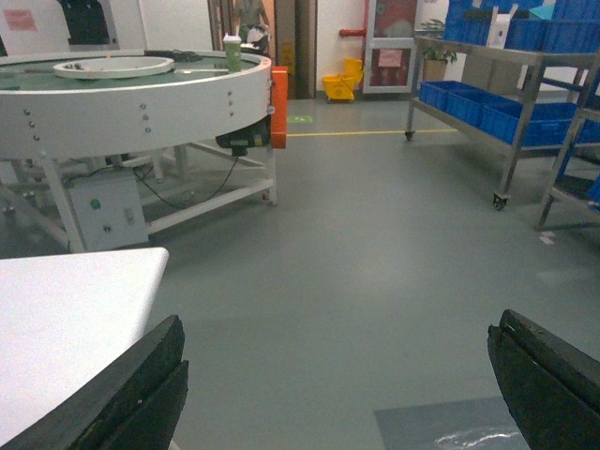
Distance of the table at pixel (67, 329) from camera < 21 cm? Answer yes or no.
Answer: no
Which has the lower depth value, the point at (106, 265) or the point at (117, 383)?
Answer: the point at (117, 383)
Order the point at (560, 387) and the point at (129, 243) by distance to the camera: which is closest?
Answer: the point at (560, 387)
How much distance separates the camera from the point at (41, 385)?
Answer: 38.3 cm
